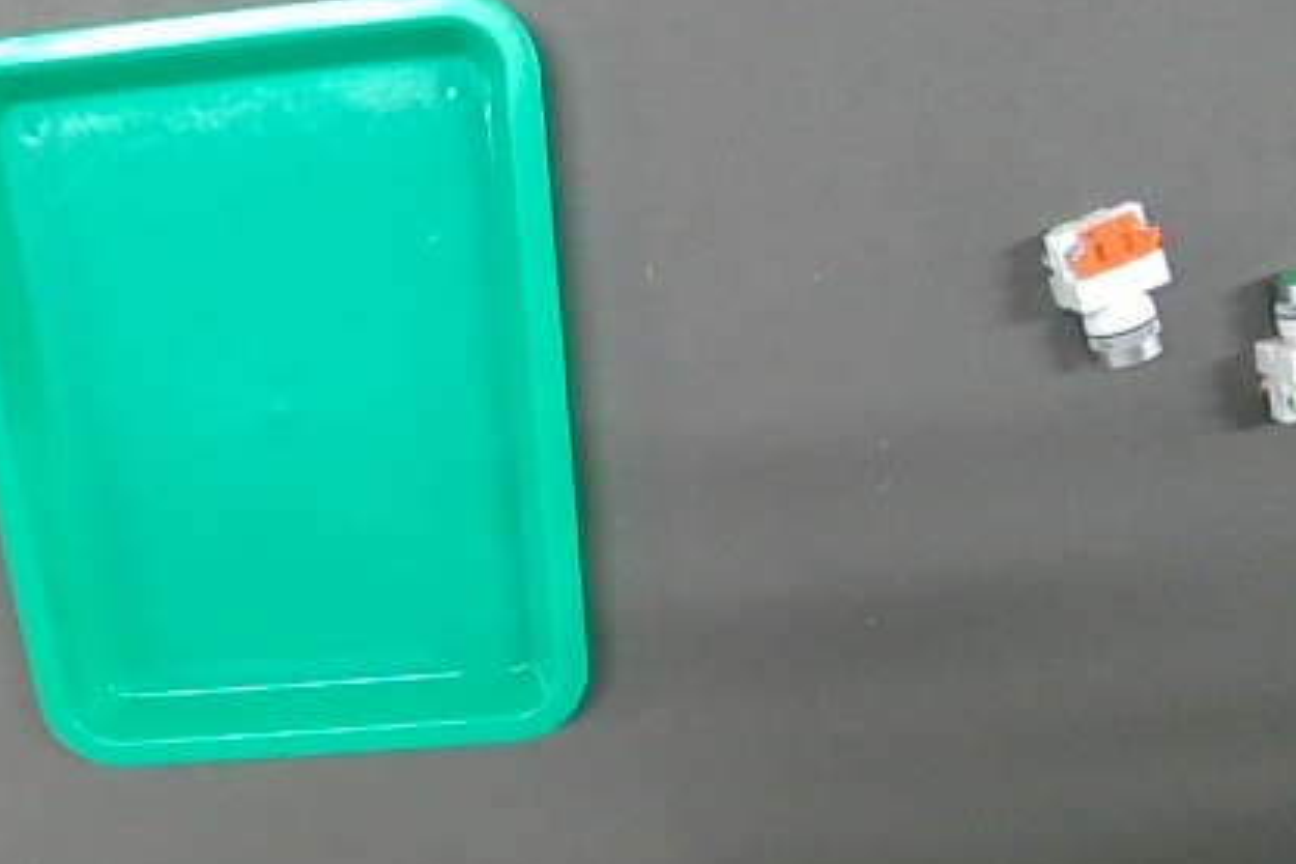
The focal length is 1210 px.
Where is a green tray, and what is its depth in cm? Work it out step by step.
Location: (250, 243)
Opposite edges: (217, 14), (291, 753)
Size in pixels = √((291 − 217)² + (753 − 14)²) = 743 px
Actual size ≈ 33.4 cm
Depth = focal length × actual size ÷ size in pixels = 1210 × 33.4 ÷ 743 = 54.4 cm
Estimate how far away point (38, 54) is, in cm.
50.1
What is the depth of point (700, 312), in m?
0.54
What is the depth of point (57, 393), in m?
0.56
